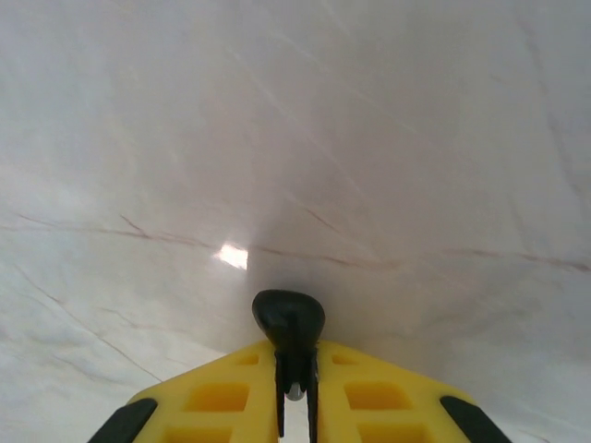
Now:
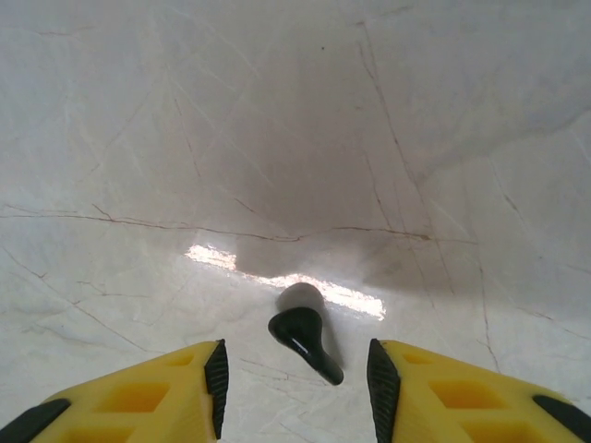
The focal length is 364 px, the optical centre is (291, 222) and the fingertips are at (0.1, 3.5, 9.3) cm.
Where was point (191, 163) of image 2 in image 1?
[248, 162]
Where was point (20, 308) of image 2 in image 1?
[37, 337]
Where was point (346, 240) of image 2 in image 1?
[462, 269]
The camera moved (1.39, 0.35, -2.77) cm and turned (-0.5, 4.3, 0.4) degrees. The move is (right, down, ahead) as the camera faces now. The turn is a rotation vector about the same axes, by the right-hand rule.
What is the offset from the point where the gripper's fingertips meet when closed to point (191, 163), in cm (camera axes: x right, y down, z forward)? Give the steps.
Same point in image 1: (248, 162)
Lens distortion: small
Corrected for the turn = (248, 162) rotated by (0.5, -4.3, -0.4) degrees = (219, 158)
Parallax in x = 219 − 191 = 28 px
Pixels from centre = 219 − 291 = -72 px
Depth = (focal length × move right − pixels from centre × move ahead) / parallax = (364 × 1.39 − (-72) × (-2.77)) / 28 = (505.96 − 199.44) / 28 = 306.52 / 28 = 10.9 cm
Right of the camera = (x − centre x) × depth / focal length = (191 − 291) × 10.9 / 364 = -3.0 cm
Down from the camera = (y − centre y) × depth / focal length = (163 − 222) × 10.9 / 364 = -1.8 cm
From the fingertips = (right, down, depth) − fingertips = (-3.0, -1.8, 10.9) − (0.1, 3.5, 9.3) = (-3.1, -5.3, 1.6) cm
Between the fingers? no
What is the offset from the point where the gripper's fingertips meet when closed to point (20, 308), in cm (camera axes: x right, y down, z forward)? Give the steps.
Same point in image 1: (37, 337)
Lens distortion: small
Corrected for the turn = (37, 337) rotated by (0.5, -4.3, -0.4) degrees = (-4, 342)
Parallax in y = 342 − 308 = 34 px
Pixels from centre = 342 − 222 = 120 px
Depth = (focal length × move down − pixels from centre × move ahead) / parallax = (364 × 0.35 − 120 × (-2.77)) / 34 = (127.4 − (-332.4)) / 34 = 459.8 / 34 = 13.5 cm
Right of the camera = (x − centre x) × depth / focal length = (20 − 291) × 13.5 / 364 = -10.1 cm
Down from the camera = (y − centre y) × depth / focal length = (308 − 222) × 13.5 / 364 = 3.2 cm
From the fingertips = (right, down, depth) − fingertips = (-10.1, 3.2, 13.5) − (0.1, 3.5, 9.3) = (-10.2, -0.3, 4.2) cm
Between the fingers? no
